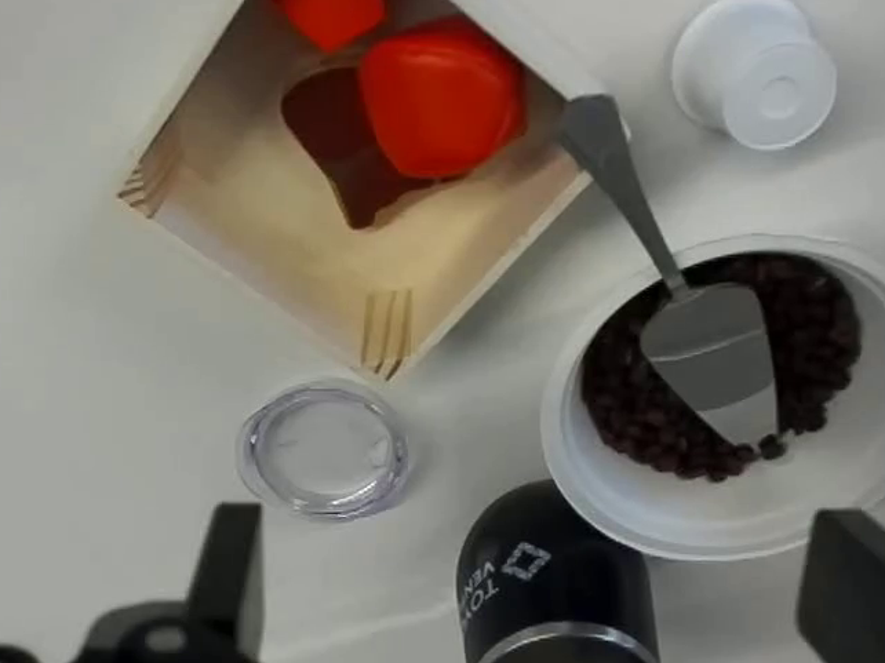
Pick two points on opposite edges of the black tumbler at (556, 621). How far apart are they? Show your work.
Actual size ~ 8.2 cm
Edges: (461, 634), (652, 609)
Apparent size = sqrt((652 - 461)**2 + (634 - 609)**2) = 193 px
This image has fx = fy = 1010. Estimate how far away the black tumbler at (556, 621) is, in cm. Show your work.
Depth = focal length * actual size / apparent size = 1010 * 8.2 / 193 = 42.9 cm
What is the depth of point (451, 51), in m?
0.328
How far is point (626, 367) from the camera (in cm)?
42.8
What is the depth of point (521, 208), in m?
0.378
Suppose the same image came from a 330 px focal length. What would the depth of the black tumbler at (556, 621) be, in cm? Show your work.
Depth = focal length * actual size / apparent size = 330 * 8.2 / 193 = 14.0 cm
